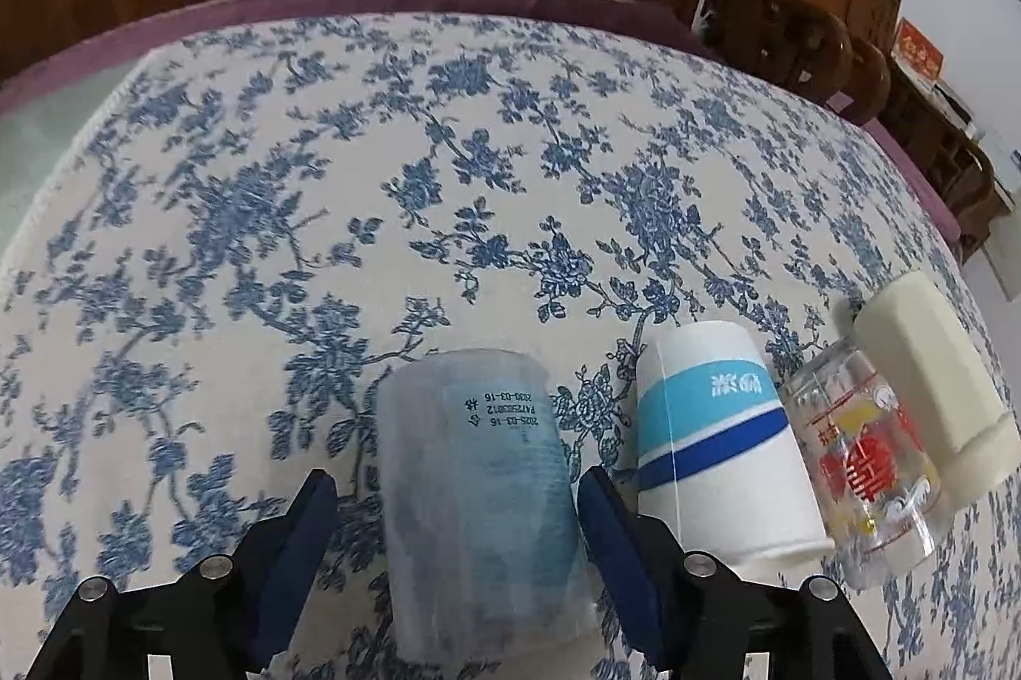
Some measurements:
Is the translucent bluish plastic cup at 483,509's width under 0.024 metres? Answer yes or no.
no
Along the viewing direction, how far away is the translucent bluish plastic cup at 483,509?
107 millimetres
